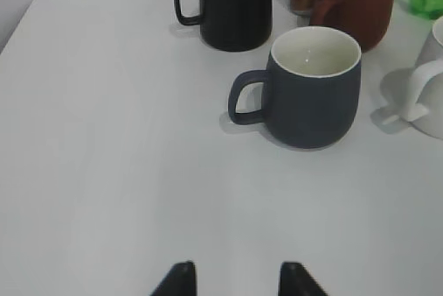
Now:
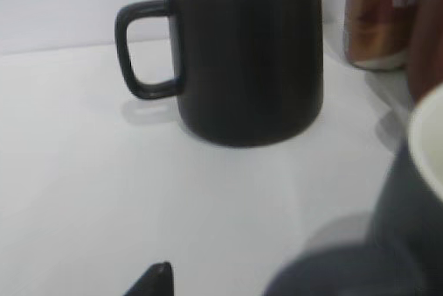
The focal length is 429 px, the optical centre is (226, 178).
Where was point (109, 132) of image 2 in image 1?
[165, 41]
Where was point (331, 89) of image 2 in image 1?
[278, 25]
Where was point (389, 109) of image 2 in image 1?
hidden
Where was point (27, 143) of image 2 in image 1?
[124, 43]
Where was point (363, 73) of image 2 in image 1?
[297, 16]
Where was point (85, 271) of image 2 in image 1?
[167, 95]
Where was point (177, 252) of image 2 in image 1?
[202, 90]
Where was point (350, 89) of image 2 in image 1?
[287, 26]
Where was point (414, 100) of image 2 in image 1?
hidden
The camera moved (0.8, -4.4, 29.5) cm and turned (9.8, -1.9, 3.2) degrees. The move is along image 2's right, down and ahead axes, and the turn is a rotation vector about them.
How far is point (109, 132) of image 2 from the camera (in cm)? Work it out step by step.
In image 1: (165, 41)
Lens distortion: small
With the camera's turn undone = (165, 41) rotated by (-9.8, 1.9, -3.2) degrees = (176, 122)
Disparity in x = 176 - 109 = 67 px
Pixels from centre = 176 - 226 = -50 px
Depth = (focal length * move right - pixels from centre * move ahead) / disparity = (429 * 0.8 - (-50) * 29.5) / 67 = (343.2 - (-1475)) / 67 = 1818.2 / 67 = 27.1 cm
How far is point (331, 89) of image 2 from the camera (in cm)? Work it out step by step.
In image 1: (278, 25)
Lens distortion: small
With the camera's turn undone = (278, 25) rotated by (-9.8, 1.9, -3.2) degrees = (284, 100)
Disparity in x = 284 - 331 = -47 px
Pixels from centre = 284 - 226 = 58 px
Depth = (focal length * move right - pixels from centre * move ahead) / disparity = (429 * 0.8 - 58 * 29.5) / (-47) = (343.2 - 1711) / (-47) = -1367.8 / (-47) = 29.1 cm
